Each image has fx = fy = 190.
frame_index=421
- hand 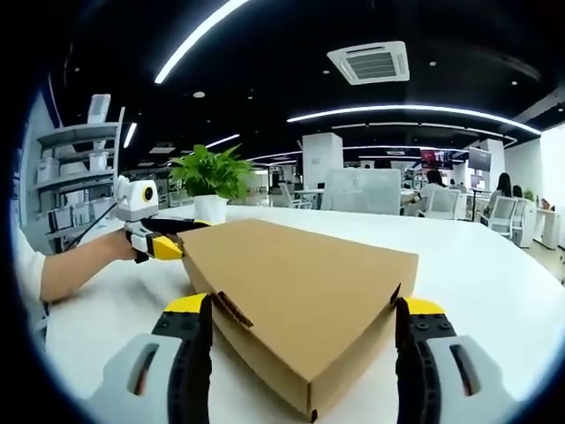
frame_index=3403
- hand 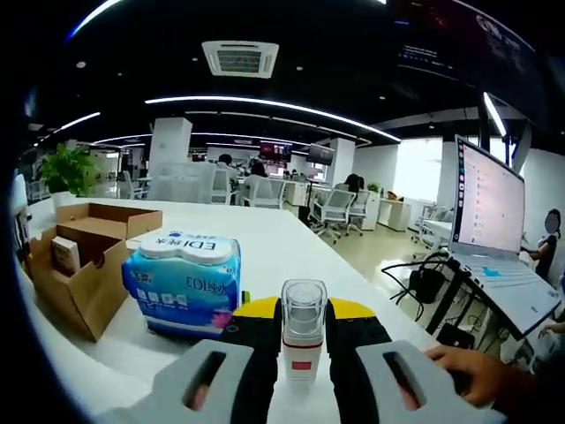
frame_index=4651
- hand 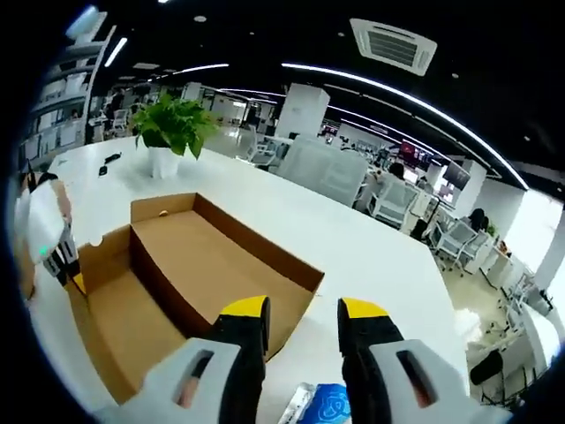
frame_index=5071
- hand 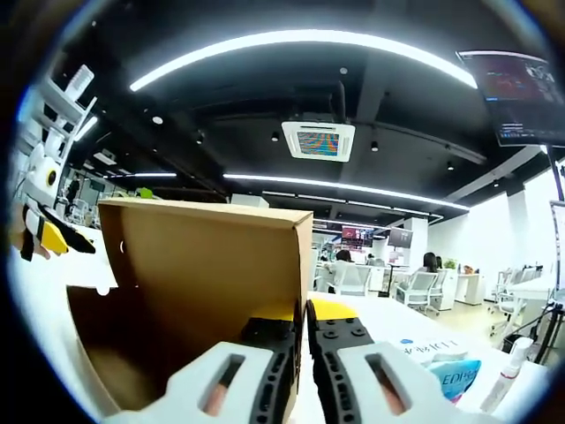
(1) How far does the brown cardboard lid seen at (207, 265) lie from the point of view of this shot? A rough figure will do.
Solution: 0.1 m
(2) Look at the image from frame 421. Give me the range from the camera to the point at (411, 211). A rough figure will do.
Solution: 2.3 m
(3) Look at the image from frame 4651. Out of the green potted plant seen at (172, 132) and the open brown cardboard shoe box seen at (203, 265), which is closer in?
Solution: The open brown cardboard shoe box
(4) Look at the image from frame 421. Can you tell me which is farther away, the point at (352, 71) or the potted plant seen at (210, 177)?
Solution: The point at (352, 71)
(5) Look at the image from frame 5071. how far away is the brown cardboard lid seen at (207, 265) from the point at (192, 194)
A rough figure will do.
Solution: 5.9 m
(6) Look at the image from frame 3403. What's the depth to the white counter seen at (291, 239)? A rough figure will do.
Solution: 0.6 m
